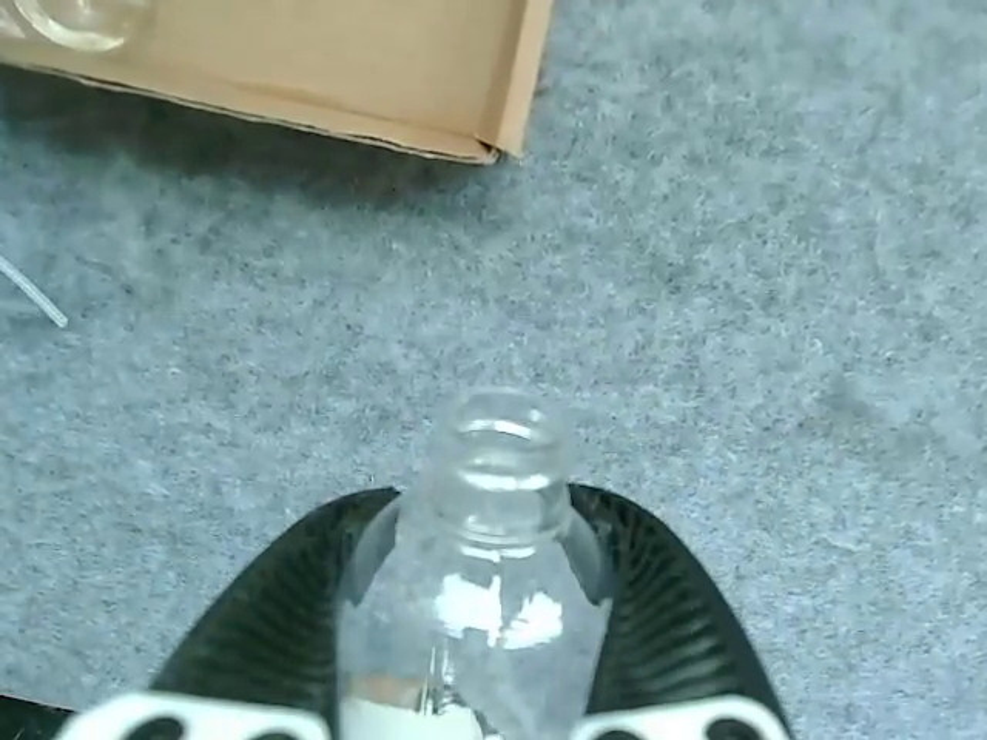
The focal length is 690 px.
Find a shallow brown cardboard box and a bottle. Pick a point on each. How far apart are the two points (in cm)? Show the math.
Shallow brown cardboard box: pixel (429, 77), depth ~ 18.5 cm
Bottle: pixel (94, 26), depth ~ 18.2 cm
Offset across the image ~ 8.8 cm
Depth offset = 18.5 - 18.2 = 0.3 cm
Straight-line distance = sqrt(offset across the image**2 + depth offset**2) = sqrt(8.8**2 + 0.3**2) = 8.8 cm
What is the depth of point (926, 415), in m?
0.22
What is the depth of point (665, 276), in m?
0.21
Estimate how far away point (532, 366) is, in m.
0.22
